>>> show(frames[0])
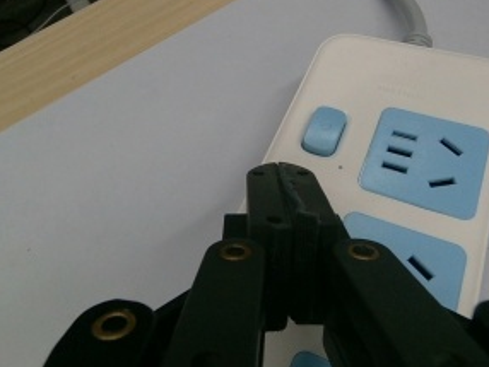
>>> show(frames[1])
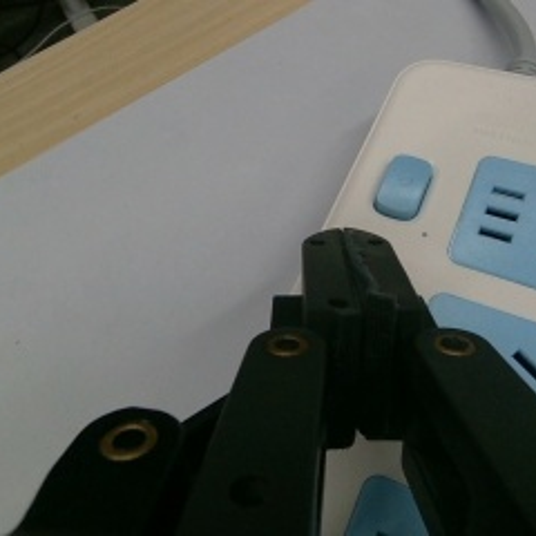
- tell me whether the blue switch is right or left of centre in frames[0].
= right
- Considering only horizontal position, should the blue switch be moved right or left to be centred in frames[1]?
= left
